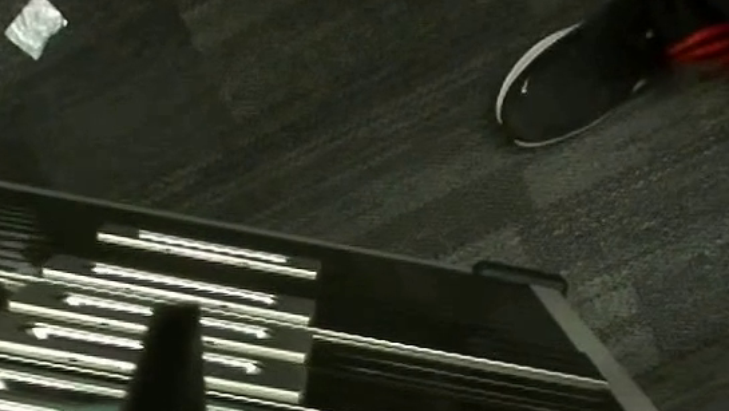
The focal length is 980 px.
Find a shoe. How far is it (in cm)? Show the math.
Pixel: (590, 64)
Endpoints: (500, 123), (638, 38)
Size in pixels = √((638 - 500)² + (123 - 38)²) = 162 px
True size ≈ 18.8 cm
Depth = focal length · true size / size in pixels = 980 · 18.8 / 162 = 113.7 cm
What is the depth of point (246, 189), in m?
1.25
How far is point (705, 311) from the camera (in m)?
1.27
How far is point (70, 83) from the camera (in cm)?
121.9
